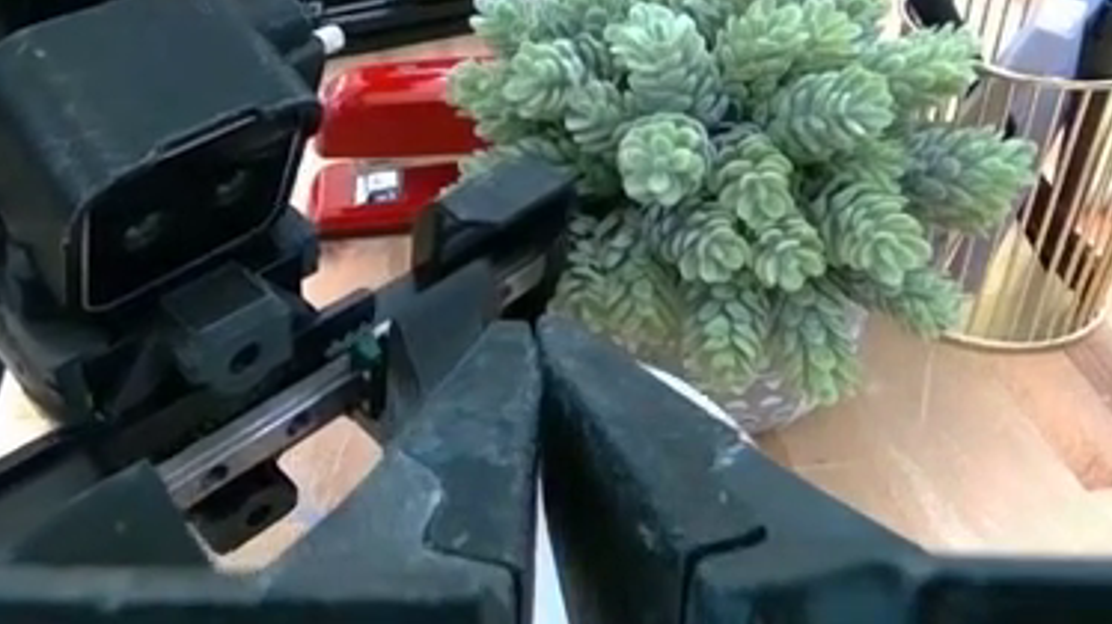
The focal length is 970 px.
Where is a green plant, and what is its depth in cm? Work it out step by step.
Position in the image: (694, 72)
Endpoints: (481, 11), (937, 267)
Span in pixels = √((937 - 481)² + (267 - 11)²) = 523 px
Actual span ≈ 12.6 cm
Distance = focal length · actual span / span in pixels = 970 · 12.6 / 523 = 23.4 cm
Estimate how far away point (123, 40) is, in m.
0.155
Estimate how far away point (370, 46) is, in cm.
51.0
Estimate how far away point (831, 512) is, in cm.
6.5
